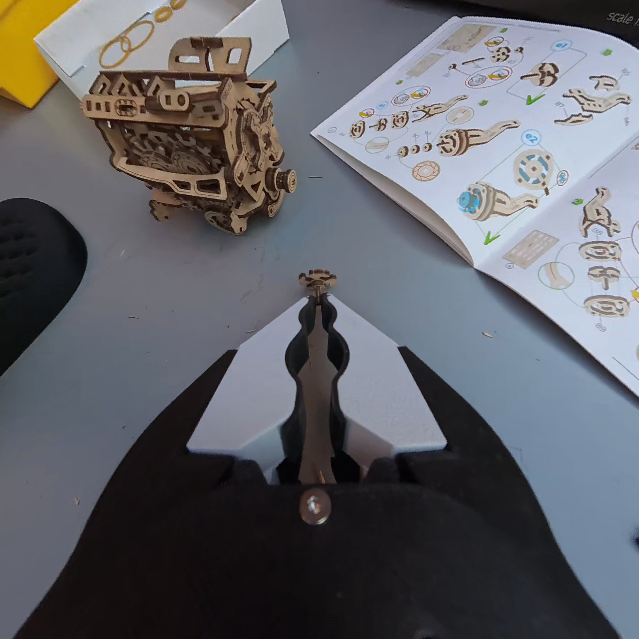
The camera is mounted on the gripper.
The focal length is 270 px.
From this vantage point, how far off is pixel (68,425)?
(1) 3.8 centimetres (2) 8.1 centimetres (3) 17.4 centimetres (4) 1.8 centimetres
3
